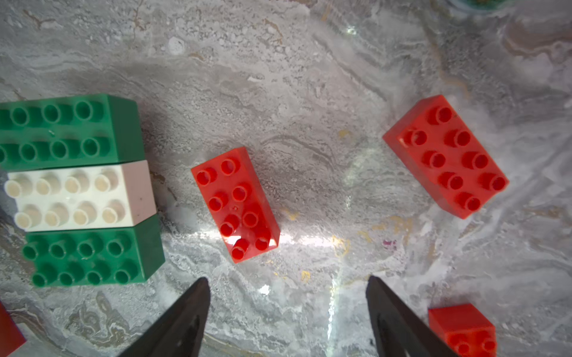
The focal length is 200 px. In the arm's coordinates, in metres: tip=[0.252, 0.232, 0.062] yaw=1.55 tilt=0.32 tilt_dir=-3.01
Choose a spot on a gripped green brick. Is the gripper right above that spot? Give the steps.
Gripped green brick: pixel (82, 130)
Going straight down, the gripper lands at: (291, 238)
Error right in the picture ≈ -0.103 m
Error up in the picture ≈ 0.069 m
Picture right, in the arm's axes = (cos(yaw), sin(yaw)) = (cos(1.55), sin(1.55)) = (0.021, 1.000)
Picture up, in the arm's axes = (-sin(yaw), cos(yaw)) = (-1.000, 0.021)
Move = error right × picture right + error up × picture up = -0.103 × (0.021, 1.000) + 0.069 × (-1.000, 0.021) = (-0.071, -0.102) m
Target = tip + move = (0.252, 0.232) + (-0.071, -0.102) = (0.181, 0.130) m
Distance to move = √((-0.071)² + (-0.102)²) = 0.124 m
Lined up (within 0.02 m)? 0.124 ≥ 0.02, so no
